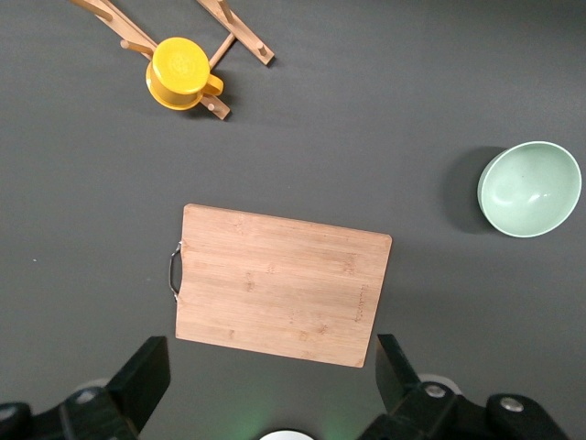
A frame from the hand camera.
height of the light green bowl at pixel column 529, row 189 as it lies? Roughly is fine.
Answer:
49 mm
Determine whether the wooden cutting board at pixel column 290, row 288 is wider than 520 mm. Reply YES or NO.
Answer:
NO
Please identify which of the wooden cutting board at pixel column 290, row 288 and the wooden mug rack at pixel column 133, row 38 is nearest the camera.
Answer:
the wooden mug rack
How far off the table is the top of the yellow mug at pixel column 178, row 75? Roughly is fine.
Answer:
116 mm
